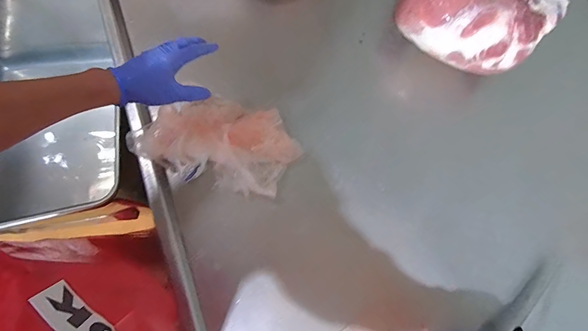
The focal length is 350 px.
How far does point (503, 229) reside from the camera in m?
0.759

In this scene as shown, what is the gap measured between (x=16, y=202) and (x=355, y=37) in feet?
4.048

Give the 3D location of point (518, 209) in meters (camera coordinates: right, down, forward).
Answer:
(0.467, 0.090, 0.772)

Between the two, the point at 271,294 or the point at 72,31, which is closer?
the point at 271,294

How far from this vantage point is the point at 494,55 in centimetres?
67.1

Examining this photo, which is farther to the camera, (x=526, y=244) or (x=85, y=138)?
(x=85, y=138)

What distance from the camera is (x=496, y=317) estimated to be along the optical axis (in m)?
0.695

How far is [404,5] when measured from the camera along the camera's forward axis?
2.320 ft

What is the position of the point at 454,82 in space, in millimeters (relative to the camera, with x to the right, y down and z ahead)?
(374, -195, 841)

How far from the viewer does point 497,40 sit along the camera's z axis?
64.7cm

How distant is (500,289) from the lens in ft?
2.304

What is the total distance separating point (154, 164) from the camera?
0.680 metres

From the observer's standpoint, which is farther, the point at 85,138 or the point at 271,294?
the point at 85,138

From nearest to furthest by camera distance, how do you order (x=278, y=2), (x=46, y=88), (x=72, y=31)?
(x=46, y=88) → (x=278, y=2) → (x=72, y=31)

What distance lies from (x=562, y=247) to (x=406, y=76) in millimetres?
466

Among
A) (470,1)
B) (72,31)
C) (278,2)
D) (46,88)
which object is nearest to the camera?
(46,88)

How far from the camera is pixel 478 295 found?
0.703m

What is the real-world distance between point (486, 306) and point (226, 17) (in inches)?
32.70

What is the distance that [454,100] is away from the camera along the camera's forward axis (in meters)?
0.840

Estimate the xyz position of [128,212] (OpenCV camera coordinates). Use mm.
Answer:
(-519, 145, 1094)

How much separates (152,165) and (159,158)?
0.021m

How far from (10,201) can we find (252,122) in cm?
104.8

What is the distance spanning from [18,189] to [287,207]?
105.5 cm
